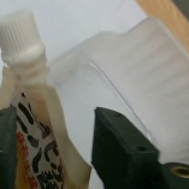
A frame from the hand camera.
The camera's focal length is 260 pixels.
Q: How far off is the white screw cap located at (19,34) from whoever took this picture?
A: Roughly 8.1 cm
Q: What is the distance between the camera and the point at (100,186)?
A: Roughly 26.6 cm
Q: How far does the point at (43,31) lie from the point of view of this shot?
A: Roughly 30.3 cm
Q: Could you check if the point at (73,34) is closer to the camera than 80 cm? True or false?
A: True
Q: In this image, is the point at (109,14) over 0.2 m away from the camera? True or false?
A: True
